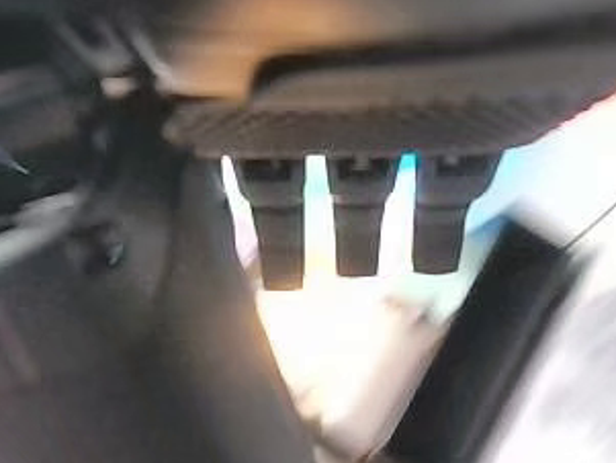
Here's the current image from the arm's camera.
[request] distance camera the spot at [164, 236]
Roughly is fine.
[reply] 2 inches
[request] Depth estimate for the spot at [91, 427], please. Roughly is fine.
[reply] 2 inches
[request] Tell me the distance between the camera and the spot at [443, 234]. Roughly is fine.
[reply] 5 inches
[request] Compute the depth of the spot at [60, 29] in camera coordinates. Roughly is fine.
[reply] 2 inches
[request] how far away is the spot at [265, 337] from the camera in this shot
Roughly is fine.
[reply] 3 inches
[request] Judge whether the spot at [207, 238] lies more than 2 inches away from the camera. True or false?
[reply] True
[request] Compute the depth of the spot at [181, 265] in camera coordinates. Roughly is fine.
[reply] 2 inches
[request] how far is it the spot at [60, 29] to the spot at [443, 234]
Roughly is fine.
[reply] 4 inches
